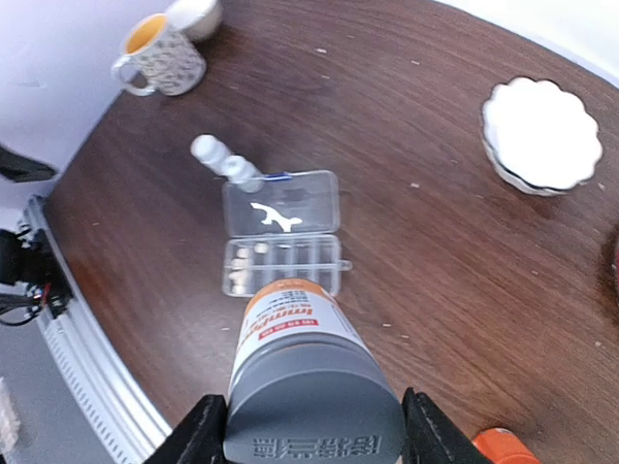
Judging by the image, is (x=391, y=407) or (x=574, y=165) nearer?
(x=391, y=407)

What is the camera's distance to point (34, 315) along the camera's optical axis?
0.496 m

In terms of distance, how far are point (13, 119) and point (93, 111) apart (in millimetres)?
179

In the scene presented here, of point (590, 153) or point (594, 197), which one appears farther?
point (594, 197)

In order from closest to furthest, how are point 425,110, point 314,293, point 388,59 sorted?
point 314,293 → point 425,110 → point 388,59

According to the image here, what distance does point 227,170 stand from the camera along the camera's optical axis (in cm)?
38.7

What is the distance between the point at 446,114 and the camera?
0.378 meters

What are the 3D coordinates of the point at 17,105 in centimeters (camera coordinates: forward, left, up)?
(48.1, 56.7, 24.1)

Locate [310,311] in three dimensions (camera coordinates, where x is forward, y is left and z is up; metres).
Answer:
(0.130, 0.000, -0.030)

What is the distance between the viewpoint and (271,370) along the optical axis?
0.086m

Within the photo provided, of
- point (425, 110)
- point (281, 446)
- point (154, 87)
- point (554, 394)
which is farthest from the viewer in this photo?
point (154, 87)

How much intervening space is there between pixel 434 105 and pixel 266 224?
0.814 feet

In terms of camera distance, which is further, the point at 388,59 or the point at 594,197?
the point at 388,59

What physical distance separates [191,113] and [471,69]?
413 millimetres

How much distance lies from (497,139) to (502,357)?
0.216 metres

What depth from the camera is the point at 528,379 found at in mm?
275

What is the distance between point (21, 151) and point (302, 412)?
773mm

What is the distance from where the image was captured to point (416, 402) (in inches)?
3.34

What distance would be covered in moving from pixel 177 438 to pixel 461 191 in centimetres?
35.3

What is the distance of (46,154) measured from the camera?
1.920ft

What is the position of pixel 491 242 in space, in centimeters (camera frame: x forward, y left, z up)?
(32.5, -18.6, -1.2)

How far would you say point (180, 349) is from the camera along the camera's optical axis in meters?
0.397

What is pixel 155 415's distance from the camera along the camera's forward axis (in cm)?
38.1
